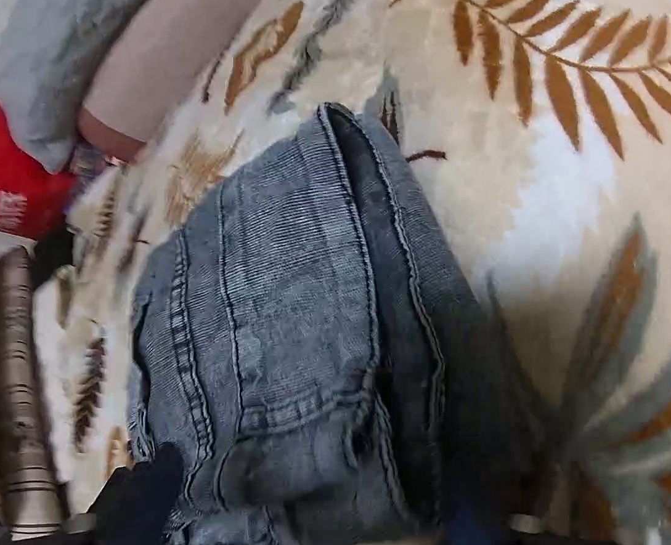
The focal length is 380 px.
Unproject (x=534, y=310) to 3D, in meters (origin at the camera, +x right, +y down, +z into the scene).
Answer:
(0.072, 0.011, 0.123)

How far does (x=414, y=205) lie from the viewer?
158mm

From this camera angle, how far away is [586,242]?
0.382ft

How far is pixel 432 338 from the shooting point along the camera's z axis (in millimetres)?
130

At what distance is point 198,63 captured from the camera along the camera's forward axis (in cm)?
55.7

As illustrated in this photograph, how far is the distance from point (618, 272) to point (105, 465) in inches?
20.83

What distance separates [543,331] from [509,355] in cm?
1.6

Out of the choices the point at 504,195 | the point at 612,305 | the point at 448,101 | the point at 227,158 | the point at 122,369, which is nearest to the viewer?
the point at 612,305

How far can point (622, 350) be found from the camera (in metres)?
0.098

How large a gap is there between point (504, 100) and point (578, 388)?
12.4 centimetres

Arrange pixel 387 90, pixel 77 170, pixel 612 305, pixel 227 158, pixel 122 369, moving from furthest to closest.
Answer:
pixel 77 170 → pixel 122 369 → pixel 227 158 → pixel 387 90 → pixel 612 305

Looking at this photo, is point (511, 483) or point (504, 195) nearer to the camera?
point (511, 483)

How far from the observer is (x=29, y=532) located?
0.356 m

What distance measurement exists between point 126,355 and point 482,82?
43.6 cm

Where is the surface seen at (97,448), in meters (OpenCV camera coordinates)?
(-0.313, 0.221, 0.386)

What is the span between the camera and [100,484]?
35.5 centimetres

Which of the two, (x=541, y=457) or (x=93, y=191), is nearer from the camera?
(x=541, y=457)

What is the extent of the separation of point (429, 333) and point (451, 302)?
0.61 inches

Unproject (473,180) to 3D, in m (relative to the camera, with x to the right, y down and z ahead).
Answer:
(0.059, -0.041, 0.152)

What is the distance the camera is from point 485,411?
120 mm

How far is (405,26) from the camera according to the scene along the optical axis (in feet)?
0.579

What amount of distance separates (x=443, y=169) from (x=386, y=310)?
7.4cm

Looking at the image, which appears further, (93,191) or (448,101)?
(93,191)
